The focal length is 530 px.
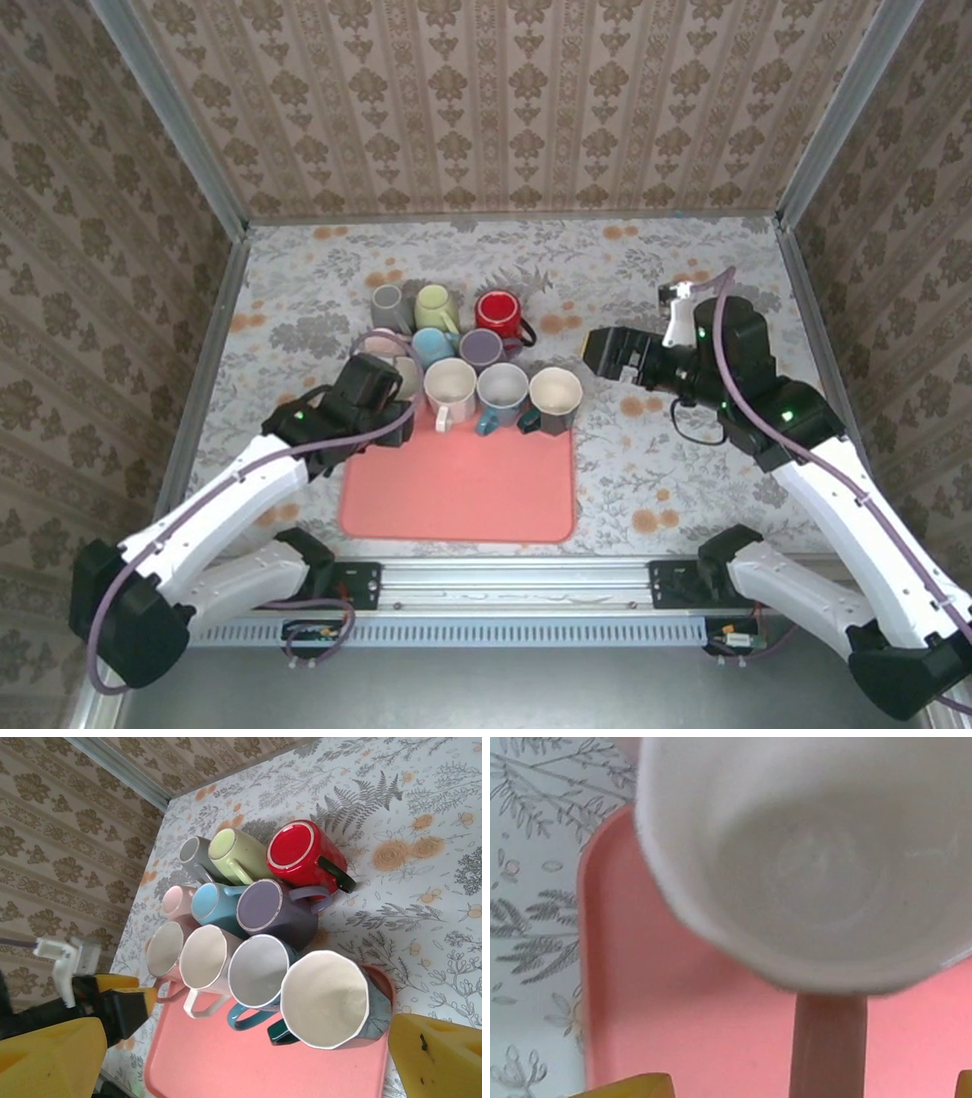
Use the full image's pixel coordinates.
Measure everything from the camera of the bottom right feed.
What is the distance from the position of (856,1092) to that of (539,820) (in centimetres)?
18.0

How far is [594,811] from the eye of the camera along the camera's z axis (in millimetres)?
226

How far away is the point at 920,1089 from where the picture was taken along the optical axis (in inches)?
7.56

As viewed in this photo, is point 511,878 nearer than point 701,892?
No

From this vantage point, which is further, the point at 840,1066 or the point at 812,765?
the point at 812,765

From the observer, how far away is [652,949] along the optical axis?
210 mm

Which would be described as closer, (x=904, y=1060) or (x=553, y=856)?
(x=904, y=1060)

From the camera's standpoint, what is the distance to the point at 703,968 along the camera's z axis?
0.680 ft

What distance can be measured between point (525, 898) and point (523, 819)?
34mm

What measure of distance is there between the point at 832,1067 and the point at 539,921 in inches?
6.16

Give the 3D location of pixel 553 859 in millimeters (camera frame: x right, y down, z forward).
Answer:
(-72, -24, 226)

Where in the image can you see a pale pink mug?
(840,810)

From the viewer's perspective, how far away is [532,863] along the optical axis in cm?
22.7

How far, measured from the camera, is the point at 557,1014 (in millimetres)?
218

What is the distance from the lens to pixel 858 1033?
0.104 metres

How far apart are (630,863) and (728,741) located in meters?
0.105

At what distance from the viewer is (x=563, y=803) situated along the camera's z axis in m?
0.228

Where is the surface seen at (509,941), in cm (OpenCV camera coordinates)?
(-8.8, 1.0, 22.4)
